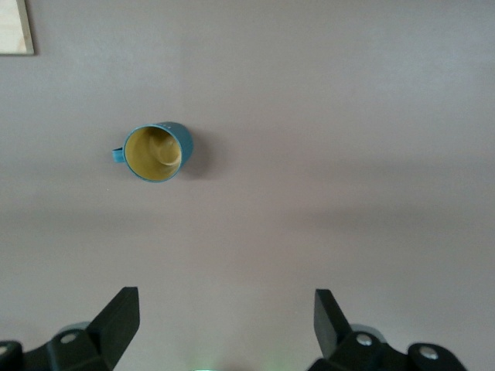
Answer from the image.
Question: how far is the handle @ (117,154) away from the gripper tips
Answer: 33.4 cm.

Question: Which way and how far, horizontally and vertically, to line the fingers up with the cup @ (155,150)?
Answer: Left 14.4 cm, then up 8.1 cm.

Question: After a 10 cm push forward along its pointing axis, is the end effector still shy of the cup @ (155,150)? Answer yes or no.
Answer: Yes.

